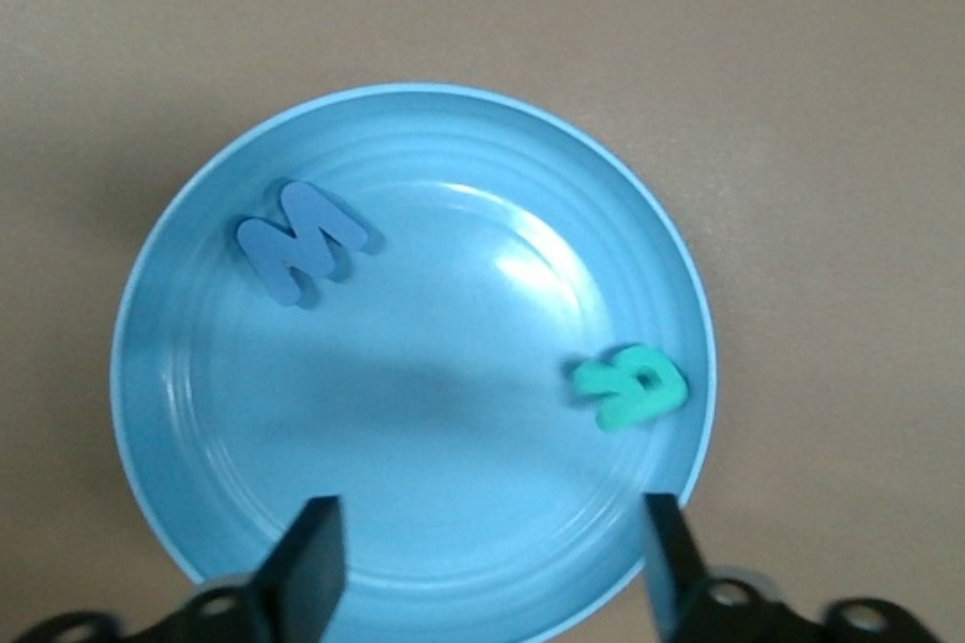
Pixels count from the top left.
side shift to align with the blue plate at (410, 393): Left by 34 mm
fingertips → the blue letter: 121 mm
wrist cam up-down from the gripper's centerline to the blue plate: Up by 4 mm
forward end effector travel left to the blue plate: 86 mm
